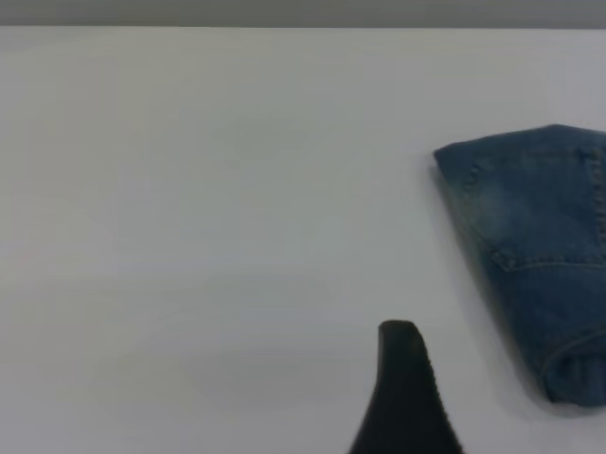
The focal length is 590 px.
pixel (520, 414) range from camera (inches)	16.0
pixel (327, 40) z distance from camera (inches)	26.0
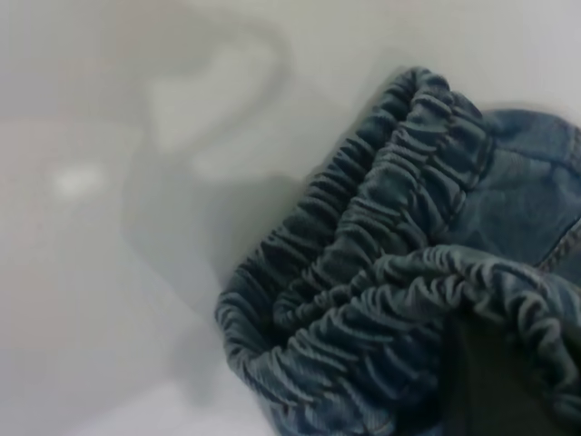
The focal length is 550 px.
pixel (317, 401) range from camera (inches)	5.2
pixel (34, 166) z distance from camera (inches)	6.0
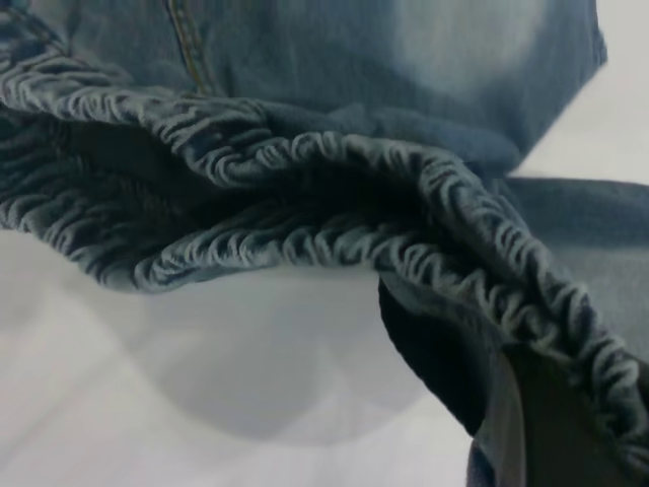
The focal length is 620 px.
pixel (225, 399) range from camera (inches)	12.0
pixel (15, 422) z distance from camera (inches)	9.5
